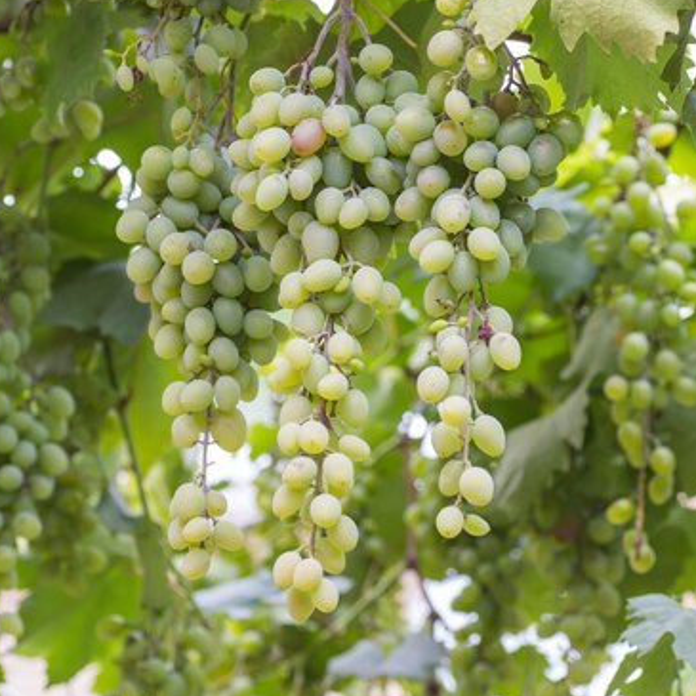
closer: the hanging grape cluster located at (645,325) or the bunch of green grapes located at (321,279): bunch of green grapes
